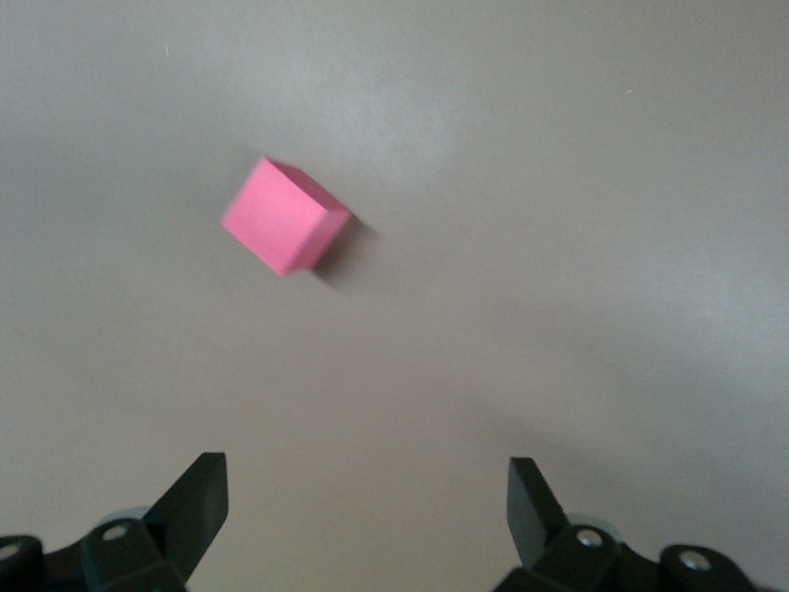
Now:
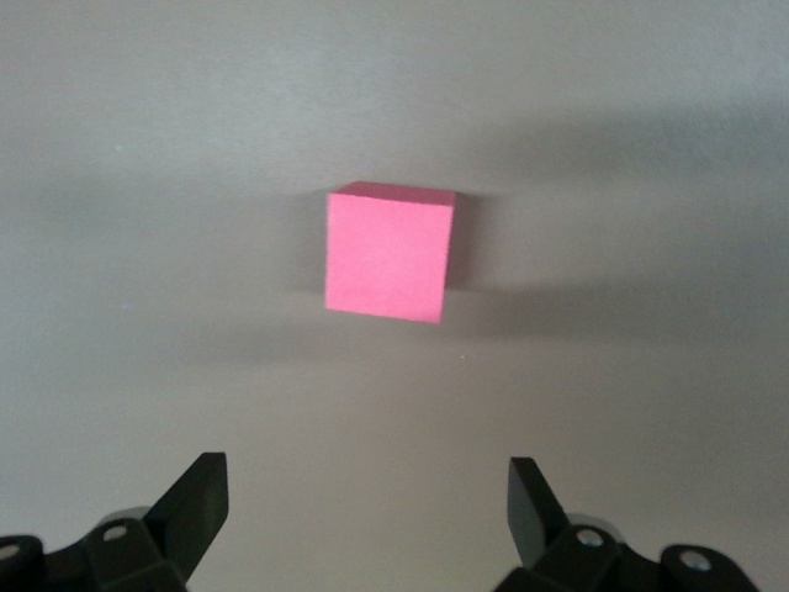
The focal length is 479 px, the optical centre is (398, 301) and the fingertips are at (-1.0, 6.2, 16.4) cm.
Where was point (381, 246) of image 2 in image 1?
[274, 207]
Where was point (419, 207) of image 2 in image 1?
[311, 201]
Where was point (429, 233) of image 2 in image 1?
[304, 218]
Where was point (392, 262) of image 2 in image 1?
[274, 221]
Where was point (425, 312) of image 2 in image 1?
[277, 265]
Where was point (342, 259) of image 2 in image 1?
[247, 200]
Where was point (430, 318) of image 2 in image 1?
[279, 271]
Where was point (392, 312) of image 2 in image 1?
[260, 254]
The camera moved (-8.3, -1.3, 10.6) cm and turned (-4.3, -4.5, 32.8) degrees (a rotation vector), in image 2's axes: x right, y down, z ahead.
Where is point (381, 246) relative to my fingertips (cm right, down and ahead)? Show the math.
In image 1: (274, 207)
Lens distortion: small
Corrected for the turn = (274, 207) rotated by (4.3, 4.5, -32.8) degrees = (270, 245)
Shift in x = 270 - 381 = -111 px
Pixels from centre = 270 - 398 = -128 px
Depth = (focal length * move right - pixels from centre * move ahead) / shift = (479 * (-8.3) - (-128) * 10.6) / (-111) = (-3975.7 - (-1356.8)) / (-111) = -2618.9 / (-111) = 23.6 cm
Right of the camera = (x - centre x) * depth / focal length = (381 - 398) * 23.6 / 479 = -0.8 cm
Down from the camera = (y - centre y) * depth / focal length = (246 - 301) * 23.6 / 479 = -2.7 cm
From the fingertips = (right, down, depth) - fingertips = (-0.8, -2.7, 23.6) - (-1.0, 6.2, 16.4) = (0.2, -8.9, 7.2) cm
Between the fingers? no
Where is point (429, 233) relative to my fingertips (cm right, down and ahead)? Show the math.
In image 1: (304, 218)
Lens distortion: small
Corrected for the turn = (304, 218) rotated by (4.3, 4.5, -32.8) degrees = (300, 238)
Shift in x = 300 - 429 = -129 px
Pixels from centre = 300 - 398 = -98 px
Depth = (focal length * move right - pixels from centre * move ahead) / shift = (479 * (-8.3) - (-98) * 10.6) / (-129) = (-3975.7 - (-1038.8)) / (-129) = -2936.9 / (-129) = 22.8 cm
Right of the camera = (x - centre x) * depth / focal length = (429 - 398) * 22.8 / 479 = 1.5 cm
Down from the camera = (y - centre y) * depth / focal length = (233 - 301) * 22.8 / 479 = -3.2 cm
From the fingertips = (right, down, depth) - fingertips = (1.5, -3.2, 22.8) - (-1.0, 6.2, 16.4) = (2.5, -9.4, 6.4) cm
Between the fingers? no
